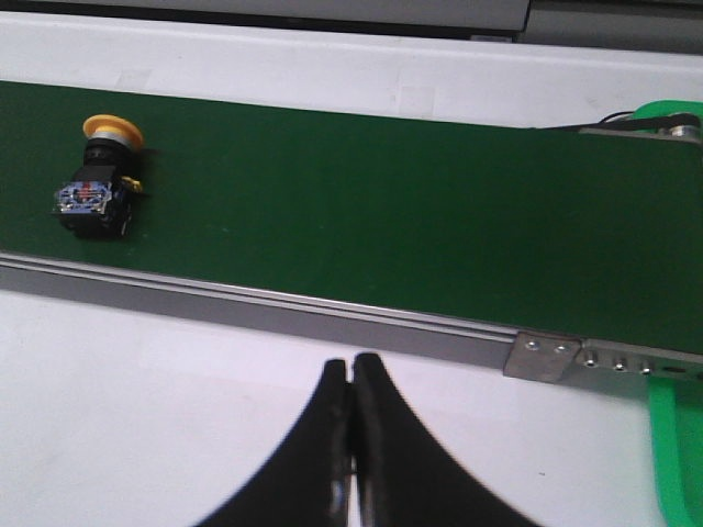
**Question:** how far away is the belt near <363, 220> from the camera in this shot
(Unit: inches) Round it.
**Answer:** 13in.

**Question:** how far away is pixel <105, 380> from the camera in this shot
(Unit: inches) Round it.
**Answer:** 15in.

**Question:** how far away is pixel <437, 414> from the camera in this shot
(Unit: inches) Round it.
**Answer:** 14in.

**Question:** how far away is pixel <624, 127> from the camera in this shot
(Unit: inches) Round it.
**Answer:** 14in.

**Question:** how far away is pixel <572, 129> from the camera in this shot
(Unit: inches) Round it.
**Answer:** 15in.

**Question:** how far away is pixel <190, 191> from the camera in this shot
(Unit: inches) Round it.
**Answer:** 14in.

